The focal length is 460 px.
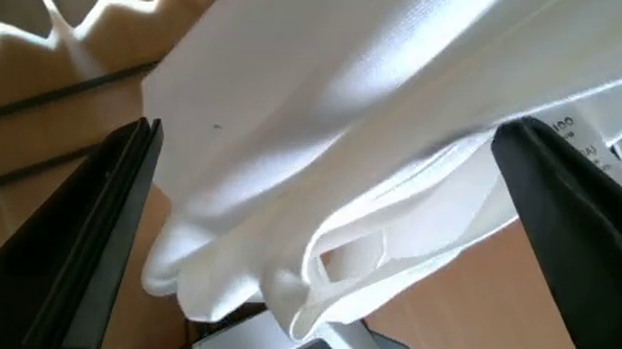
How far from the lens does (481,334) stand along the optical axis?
4.406ft

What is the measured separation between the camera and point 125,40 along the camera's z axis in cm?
118.8

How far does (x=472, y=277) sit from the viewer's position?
1.37 meters

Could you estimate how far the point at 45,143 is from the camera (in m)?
1.09

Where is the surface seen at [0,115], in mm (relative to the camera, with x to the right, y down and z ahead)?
(-741, -142, 1067)

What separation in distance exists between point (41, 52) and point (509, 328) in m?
1.47

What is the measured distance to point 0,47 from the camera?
1.10 meters

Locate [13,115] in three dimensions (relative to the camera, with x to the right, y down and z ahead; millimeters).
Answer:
(-716, -143, 1077)

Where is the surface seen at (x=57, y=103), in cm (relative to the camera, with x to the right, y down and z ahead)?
(-62.7, -17.5, 111.0)

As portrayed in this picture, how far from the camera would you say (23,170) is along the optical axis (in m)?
1.06

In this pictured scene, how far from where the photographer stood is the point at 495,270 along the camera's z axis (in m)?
1.40

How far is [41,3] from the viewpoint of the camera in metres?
1.00

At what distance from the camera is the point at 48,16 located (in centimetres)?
105.8
